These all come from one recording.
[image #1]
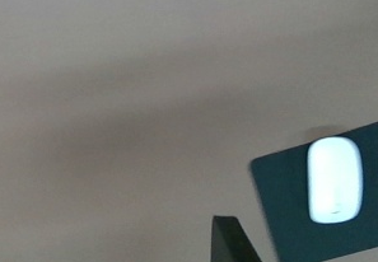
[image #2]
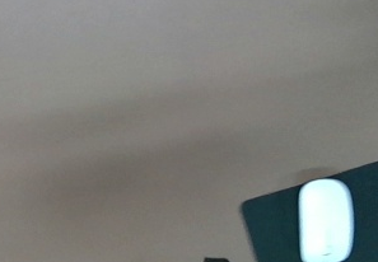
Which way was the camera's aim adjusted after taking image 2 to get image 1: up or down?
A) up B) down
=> B)
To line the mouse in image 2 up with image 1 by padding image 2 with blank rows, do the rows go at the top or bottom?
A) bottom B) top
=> A)
